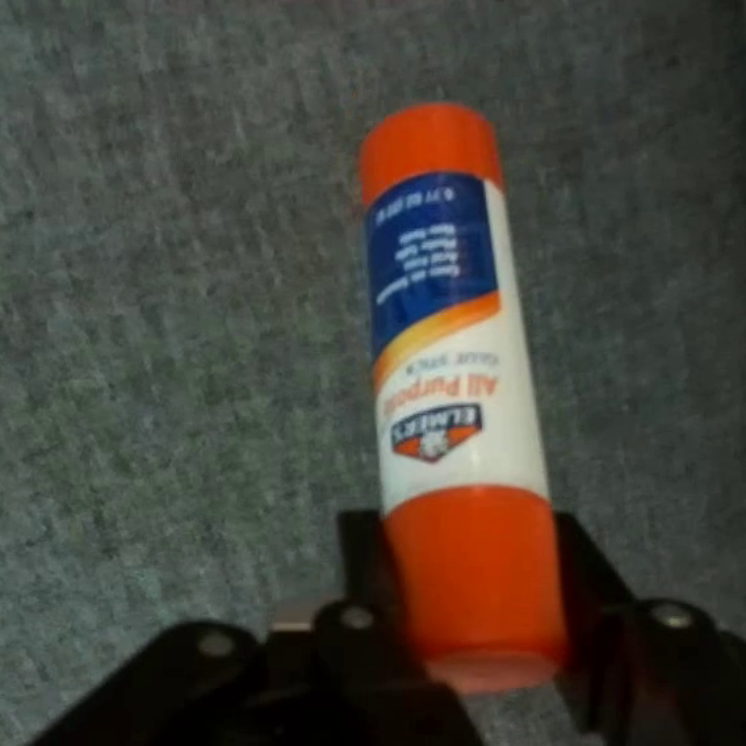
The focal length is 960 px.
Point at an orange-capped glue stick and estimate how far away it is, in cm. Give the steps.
Pixel: (468, 511)
Edges: (376, 410), (532, 386)
Size in the image = √((532 - 376)² + (410 - 386)²) = 158 px
Physical size ≈ 2.6 cm
Depth = focal length × physical size / size in the image = 960 × 2.6 / 158 = 15.8 cm
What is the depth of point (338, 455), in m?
0.267
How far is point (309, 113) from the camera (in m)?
0.236
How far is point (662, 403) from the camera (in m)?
0.288
